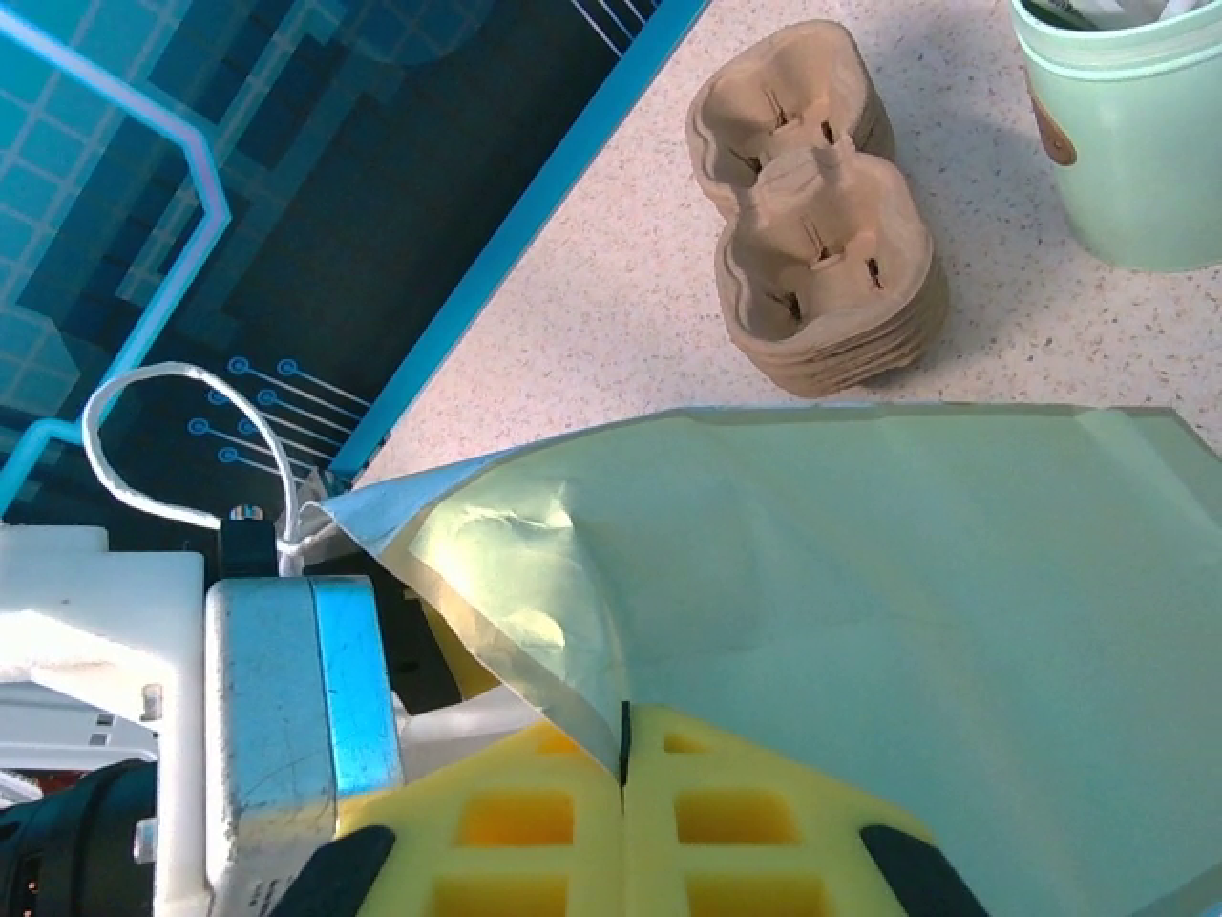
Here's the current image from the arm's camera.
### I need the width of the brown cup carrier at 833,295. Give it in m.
0.10 m

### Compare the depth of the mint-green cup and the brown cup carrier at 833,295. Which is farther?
the brown cup carrier

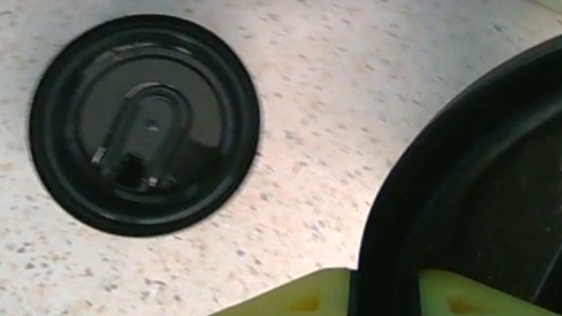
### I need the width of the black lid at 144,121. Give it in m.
0.09 m

